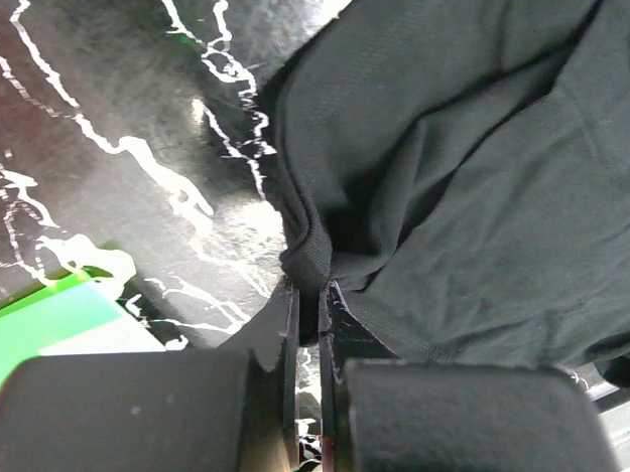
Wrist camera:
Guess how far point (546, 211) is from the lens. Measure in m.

Approx. 0.195 m

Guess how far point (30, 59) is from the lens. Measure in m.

Approx. 0.133 m

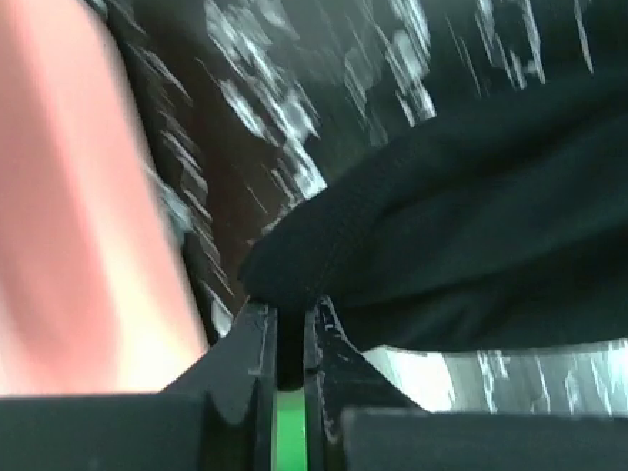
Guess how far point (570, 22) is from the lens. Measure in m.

Approx. 0.327 m

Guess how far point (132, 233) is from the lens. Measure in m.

Approx. 0.392 m

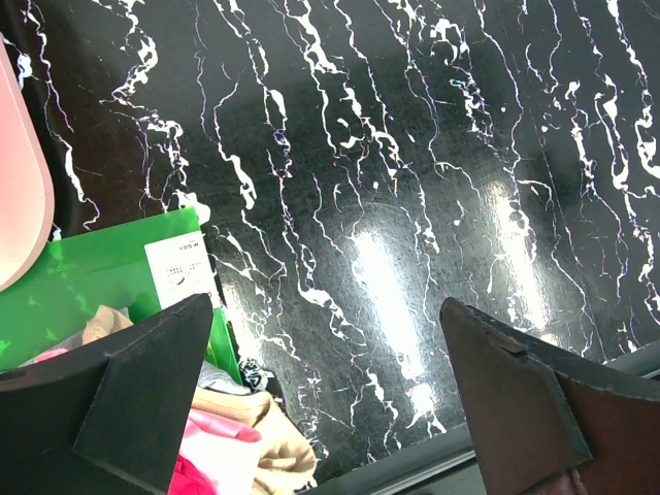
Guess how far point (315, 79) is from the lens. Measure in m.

Approx. 0.384 m

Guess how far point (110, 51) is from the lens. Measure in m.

Approx. 0.362 m

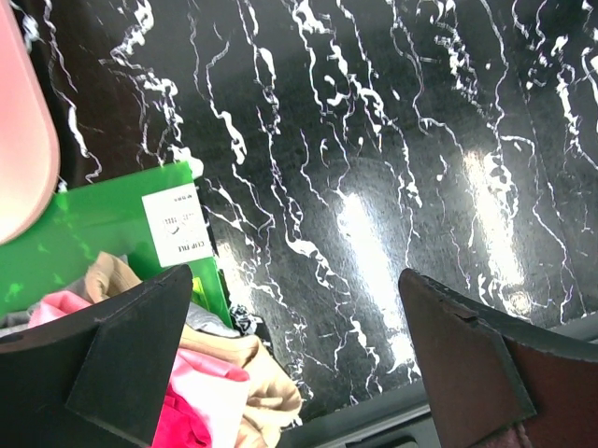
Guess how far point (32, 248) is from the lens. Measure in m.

Approx. 0.349 m

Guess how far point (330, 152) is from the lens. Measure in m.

Approx. 0.366 m

